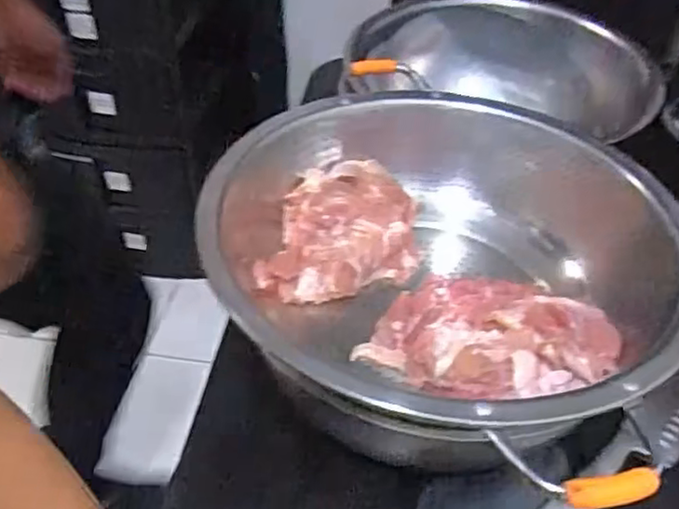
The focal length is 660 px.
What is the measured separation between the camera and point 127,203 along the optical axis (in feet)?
5.113

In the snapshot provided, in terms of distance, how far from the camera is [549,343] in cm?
48.9

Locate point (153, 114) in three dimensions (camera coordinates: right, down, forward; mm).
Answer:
(-389, -293, 1370)

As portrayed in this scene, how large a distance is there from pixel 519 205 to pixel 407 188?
0.372ft

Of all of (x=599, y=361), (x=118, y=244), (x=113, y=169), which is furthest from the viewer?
(x=118, y=244)

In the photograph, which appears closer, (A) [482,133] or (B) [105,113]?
(A) [482,133]

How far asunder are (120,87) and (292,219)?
2.850ft

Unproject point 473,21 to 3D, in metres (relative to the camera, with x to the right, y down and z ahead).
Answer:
(0.172, -0.298, 0.837)

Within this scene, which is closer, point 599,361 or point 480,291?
point 599,361

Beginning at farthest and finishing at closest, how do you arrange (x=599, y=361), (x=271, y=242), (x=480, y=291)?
(x=271, y=242)
(x=480, y=291)
(x=599, y=361)

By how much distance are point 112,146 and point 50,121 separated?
0.135 m

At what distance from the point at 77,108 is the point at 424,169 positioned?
95.0cm

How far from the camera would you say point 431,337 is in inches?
19.87

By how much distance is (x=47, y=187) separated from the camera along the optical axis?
1.555 m

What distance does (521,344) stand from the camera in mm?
500

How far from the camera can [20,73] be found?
974mm

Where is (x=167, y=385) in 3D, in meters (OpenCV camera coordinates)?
(-0.369, 0.281, 1.417)

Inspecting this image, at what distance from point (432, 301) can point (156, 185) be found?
1.093m

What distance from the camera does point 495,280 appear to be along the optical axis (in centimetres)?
57.9

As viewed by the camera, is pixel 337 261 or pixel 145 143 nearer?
pixel 337 261

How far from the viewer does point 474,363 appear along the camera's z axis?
48.8 cm

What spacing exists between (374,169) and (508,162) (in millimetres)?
134

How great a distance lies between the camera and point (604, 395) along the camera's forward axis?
397 mm
